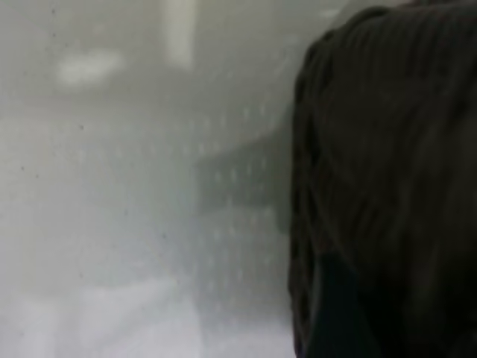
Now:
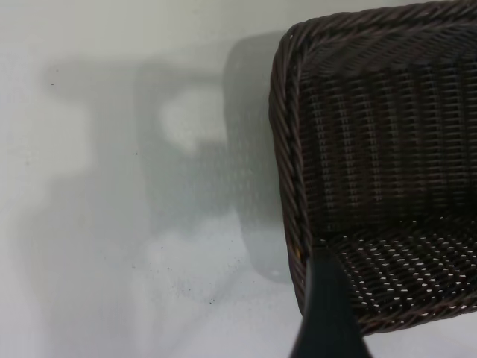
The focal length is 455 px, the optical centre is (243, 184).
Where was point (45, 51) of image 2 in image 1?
out of view
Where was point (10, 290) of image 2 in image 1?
out of view
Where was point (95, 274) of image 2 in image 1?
out of view
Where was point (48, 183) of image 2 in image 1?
out of view
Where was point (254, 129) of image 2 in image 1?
[253, 143]
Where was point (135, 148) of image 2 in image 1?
out of view
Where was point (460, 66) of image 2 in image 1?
out of view
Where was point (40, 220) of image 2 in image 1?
out of view
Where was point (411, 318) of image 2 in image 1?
out of view
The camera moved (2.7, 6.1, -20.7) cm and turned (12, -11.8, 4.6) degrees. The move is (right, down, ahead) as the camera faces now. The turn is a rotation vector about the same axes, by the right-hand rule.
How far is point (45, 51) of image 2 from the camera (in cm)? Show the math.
In image 1: out of view, so can't triangulate
Estimated depth ≈ 31.9 cm
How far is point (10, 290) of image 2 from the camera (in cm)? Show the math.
In image 1: out of view, so can't triangulate
Estimated depth ≈ 33.5 cm
